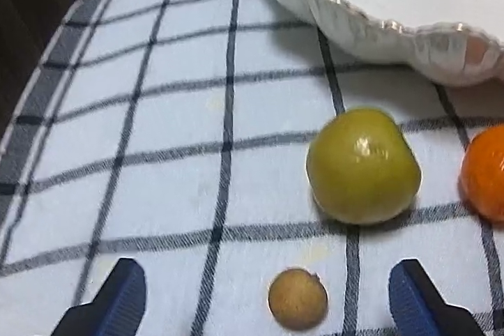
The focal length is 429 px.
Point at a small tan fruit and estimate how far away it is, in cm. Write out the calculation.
Location: (297, 300)
Endpoints: (272, 315), (323, 284)
Size in pixels = sqrt((323 - 272)**2 + (315 - 284)**2) = 60 px
Physical size ~ 2.2 cm
Depth = focal length * physical size / size in pixels = 429 * 2.2 / 60 = 15.7 cm
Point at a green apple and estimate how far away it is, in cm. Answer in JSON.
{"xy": [362, 166], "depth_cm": 15.8}
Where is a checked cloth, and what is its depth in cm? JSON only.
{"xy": [160, 127], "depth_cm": 23.8}
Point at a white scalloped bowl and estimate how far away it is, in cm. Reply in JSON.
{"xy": [453, 58], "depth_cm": 17.4}
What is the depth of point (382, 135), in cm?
16.2
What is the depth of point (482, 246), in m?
0.166
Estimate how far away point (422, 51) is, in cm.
18.0
